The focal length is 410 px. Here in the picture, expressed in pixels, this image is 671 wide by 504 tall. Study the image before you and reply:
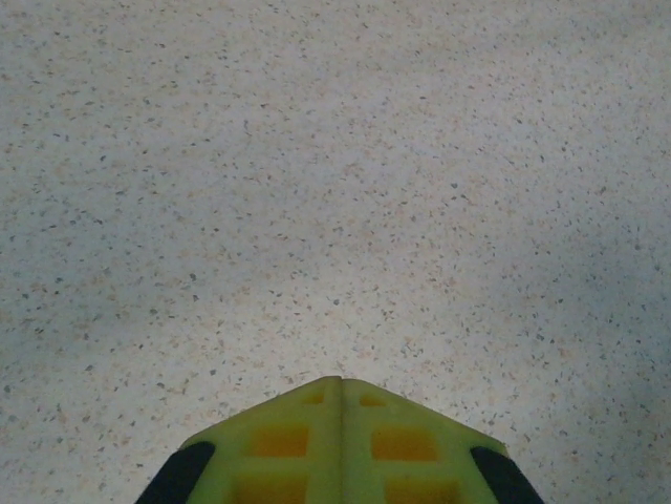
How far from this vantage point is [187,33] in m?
0.276

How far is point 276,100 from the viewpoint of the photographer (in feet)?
0.879

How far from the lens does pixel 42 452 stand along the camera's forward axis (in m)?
0.187

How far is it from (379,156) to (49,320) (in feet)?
0.680

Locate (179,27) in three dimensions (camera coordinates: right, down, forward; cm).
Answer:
(-10.7, -15.3, 27.7)

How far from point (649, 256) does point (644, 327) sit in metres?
0.050

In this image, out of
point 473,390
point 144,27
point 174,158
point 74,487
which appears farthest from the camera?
point 144,27

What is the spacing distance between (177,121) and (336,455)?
24.3cm

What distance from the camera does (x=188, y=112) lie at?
256 millimetres

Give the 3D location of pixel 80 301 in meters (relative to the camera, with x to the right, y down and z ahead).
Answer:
(-0.133, 0.026, 0.211)

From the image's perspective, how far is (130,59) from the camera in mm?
264

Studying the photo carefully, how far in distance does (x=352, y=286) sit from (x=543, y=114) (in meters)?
0.195

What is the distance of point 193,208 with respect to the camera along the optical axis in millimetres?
236

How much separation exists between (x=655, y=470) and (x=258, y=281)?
24.1cm

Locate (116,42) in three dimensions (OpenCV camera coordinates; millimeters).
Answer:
(-144, -138, 266)

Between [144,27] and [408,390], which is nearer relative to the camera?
[408,390]

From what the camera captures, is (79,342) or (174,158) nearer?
(79,342)

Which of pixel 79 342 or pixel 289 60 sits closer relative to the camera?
pixel 79 342

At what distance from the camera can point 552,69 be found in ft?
1.023

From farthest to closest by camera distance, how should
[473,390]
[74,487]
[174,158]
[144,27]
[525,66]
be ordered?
[525,66]
[144,27]
[174,158]
[473,390]
[74,487]

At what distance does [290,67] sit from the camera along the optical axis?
0.915ft

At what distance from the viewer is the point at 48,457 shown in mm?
187

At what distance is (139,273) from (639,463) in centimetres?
29.2
